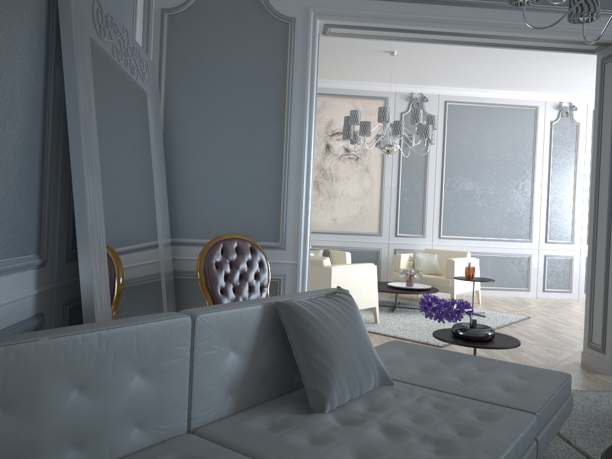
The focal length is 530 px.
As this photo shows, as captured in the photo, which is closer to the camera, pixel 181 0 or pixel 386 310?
pixel 181 0

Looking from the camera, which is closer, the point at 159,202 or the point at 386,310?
the point at 159,202

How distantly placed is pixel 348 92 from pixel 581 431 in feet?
17.4

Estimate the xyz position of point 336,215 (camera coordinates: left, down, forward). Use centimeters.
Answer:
(-40, -6, 698)

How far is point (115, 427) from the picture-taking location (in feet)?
4.03

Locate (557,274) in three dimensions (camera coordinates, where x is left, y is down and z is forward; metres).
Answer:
(-3.41, 0.74, 7.19)

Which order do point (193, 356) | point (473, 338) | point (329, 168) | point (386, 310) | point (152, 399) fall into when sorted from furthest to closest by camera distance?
point (329, 168), point (386, 310), point (473, 338), point (193, 356), point (152, 399)

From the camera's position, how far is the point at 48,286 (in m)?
1.84

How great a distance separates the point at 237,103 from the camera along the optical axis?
3.27 meters

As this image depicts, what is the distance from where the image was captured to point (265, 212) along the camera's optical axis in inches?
130

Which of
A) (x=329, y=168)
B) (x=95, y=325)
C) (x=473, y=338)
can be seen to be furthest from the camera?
(x=329, y=168)

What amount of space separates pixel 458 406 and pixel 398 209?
5.44m

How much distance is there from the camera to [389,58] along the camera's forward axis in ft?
19.3

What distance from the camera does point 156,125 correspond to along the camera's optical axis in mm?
3022

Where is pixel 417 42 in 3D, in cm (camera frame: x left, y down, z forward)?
(-77, -123, 365)

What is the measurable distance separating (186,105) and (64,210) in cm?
146

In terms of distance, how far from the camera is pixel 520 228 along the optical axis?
715 centimetres

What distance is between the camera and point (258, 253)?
123 inches

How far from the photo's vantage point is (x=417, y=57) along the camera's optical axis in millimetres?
5789

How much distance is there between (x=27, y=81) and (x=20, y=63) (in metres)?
0.07

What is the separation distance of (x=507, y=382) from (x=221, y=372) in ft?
3.62

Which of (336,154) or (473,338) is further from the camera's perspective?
(336,154)

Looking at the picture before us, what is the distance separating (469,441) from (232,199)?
2200 mm
